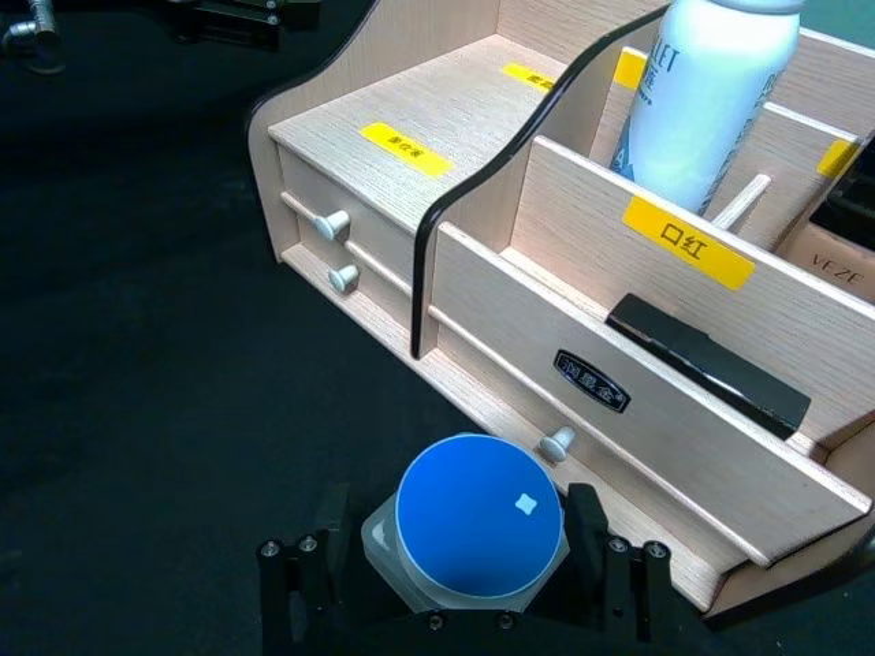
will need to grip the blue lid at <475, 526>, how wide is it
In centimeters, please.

Approx. 5.2 centimeters

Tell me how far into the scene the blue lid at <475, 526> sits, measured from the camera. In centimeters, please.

Approx. 17.0 centimeters

